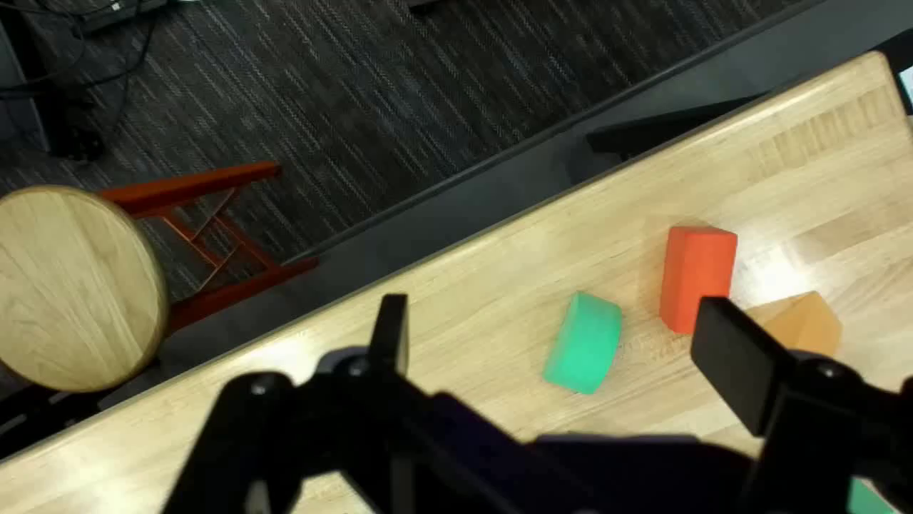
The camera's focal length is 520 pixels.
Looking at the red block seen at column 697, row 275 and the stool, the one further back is the stool.
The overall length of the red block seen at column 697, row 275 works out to 80 millimeters.
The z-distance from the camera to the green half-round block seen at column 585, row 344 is 396 millimeters.
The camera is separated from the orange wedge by 399 millimeters.
